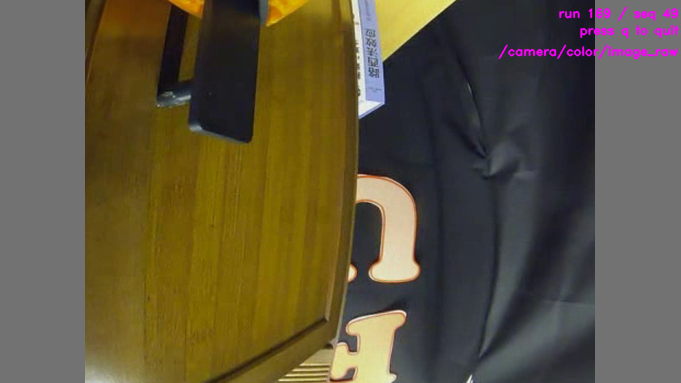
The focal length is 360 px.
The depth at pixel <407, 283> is 855 millimeters.
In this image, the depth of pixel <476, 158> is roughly 926 millimeters.
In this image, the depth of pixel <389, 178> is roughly 840 millimeters.
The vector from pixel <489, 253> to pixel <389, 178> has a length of 407 millimeters.
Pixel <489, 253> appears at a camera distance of 939 millimeters.
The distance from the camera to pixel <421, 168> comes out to 871 millimeters.
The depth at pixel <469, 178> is 919 millimeters.
